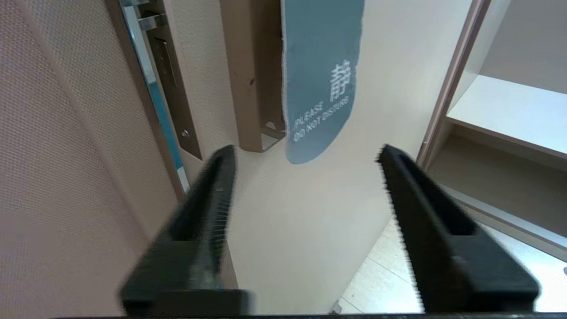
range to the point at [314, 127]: 21.7 cm.
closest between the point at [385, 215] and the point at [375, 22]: The point at [375, 22].
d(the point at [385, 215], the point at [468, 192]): 51.2 cm.
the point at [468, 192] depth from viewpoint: 129.1 cm.
